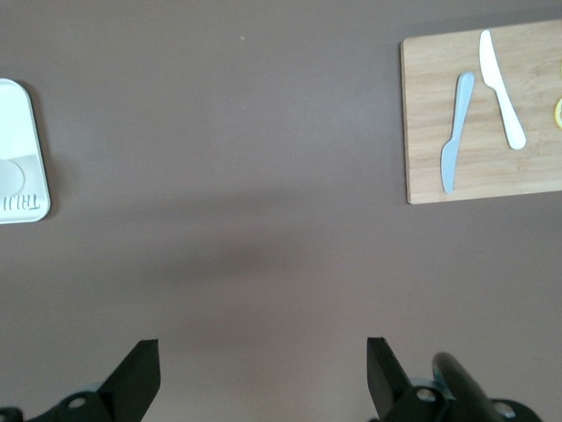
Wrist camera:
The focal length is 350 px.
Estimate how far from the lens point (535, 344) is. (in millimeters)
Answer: 575 millimeters
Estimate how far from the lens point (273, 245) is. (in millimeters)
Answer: 571 millimeters
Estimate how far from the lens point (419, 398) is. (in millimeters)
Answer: 102 millimeters
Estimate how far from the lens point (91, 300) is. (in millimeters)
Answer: 603 millimeters
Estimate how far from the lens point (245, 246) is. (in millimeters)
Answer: 574 millimeters
